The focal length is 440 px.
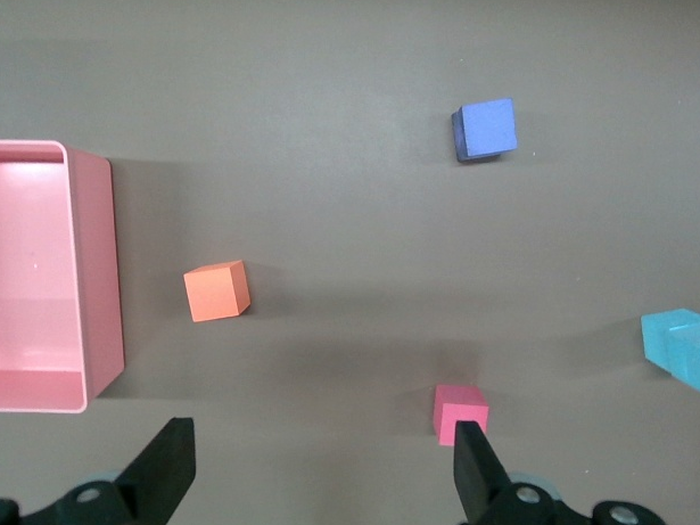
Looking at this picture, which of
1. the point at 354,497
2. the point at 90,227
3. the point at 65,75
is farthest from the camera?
the point at 354,497

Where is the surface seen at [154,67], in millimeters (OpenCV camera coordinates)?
(-253, -252, 569)

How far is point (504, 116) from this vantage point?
19.90 inches

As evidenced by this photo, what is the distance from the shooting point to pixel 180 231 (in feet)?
1.97

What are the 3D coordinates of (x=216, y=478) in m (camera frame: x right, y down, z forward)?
(-0.199, 0.323, 0.655)

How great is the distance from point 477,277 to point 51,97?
2.011 feet

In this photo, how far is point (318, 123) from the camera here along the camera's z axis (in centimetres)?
57.2

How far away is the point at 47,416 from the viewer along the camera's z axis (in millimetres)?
650

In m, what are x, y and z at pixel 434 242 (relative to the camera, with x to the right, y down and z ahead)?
(0.112, -0.027, 0.589)

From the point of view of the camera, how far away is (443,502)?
0.65m

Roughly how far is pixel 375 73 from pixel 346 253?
234 millimetres

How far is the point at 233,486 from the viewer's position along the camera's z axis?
65.5 cm

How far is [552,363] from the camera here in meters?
0.61

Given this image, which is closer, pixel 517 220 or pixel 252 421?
pixel 517 220

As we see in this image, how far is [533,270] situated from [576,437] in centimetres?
25.6

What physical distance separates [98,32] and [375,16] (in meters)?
0.35

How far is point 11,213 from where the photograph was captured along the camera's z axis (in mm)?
601

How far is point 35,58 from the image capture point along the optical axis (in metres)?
0.57

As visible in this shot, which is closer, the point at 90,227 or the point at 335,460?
the point at 90,227

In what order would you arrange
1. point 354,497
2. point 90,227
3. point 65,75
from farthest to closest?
1. point 354,497
2. point 65,75
3. point 90,227

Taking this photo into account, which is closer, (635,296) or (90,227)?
(90,227)

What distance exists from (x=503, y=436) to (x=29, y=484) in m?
0.71

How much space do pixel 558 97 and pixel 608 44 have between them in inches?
3.37
